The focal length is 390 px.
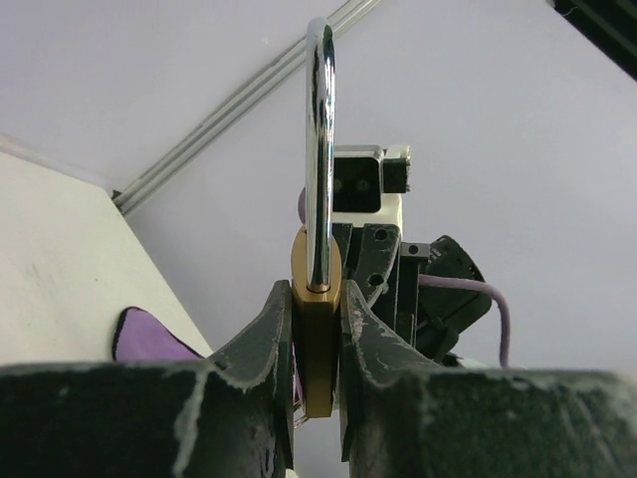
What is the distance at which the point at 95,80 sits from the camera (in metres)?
0.586

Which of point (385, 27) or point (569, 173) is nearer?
point (569, 173)

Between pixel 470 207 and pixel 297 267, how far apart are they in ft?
2.208

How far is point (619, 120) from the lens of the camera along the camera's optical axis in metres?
0.708

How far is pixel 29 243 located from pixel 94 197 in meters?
0.248

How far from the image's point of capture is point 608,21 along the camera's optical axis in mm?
1927

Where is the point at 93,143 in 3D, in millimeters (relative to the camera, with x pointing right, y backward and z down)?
(-410, -681, -167)

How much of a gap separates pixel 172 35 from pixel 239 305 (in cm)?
49.0

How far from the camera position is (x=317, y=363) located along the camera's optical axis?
115 mm

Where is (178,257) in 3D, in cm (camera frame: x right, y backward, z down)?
(-30.5, -81.1, 4.0)

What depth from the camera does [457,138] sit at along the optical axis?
75.2cm

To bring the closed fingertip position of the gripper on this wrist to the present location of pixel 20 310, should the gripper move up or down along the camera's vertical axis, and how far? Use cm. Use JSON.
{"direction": "down", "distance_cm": 5.7}

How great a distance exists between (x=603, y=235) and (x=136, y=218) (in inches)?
36.19

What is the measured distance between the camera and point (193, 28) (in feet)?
2.056

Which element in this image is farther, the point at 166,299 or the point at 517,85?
the point at 517,85

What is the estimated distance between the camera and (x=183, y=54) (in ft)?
2.144

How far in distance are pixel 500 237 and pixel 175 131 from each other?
0.672 meters

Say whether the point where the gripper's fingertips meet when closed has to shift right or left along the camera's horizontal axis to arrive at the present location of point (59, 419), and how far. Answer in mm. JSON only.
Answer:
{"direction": "left", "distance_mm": 20}

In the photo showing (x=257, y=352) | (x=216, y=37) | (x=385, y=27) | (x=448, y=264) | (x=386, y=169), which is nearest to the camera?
(x=257, y=352)

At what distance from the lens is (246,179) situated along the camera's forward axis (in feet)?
2.658

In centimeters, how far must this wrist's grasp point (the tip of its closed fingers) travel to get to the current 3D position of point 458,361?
23.4

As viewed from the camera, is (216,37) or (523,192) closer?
(216,37)

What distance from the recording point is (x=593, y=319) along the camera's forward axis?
26.43 inches

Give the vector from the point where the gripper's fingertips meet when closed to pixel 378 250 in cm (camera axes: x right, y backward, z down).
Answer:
(3.4, -7.7, -1.2)

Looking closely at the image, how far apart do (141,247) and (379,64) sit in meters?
0.602

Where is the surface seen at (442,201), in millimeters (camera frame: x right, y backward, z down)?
(225, -741, -70)

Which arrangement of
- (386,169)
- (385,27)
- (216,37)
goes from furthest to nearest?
(385,27) → (216,37) → (386,169)
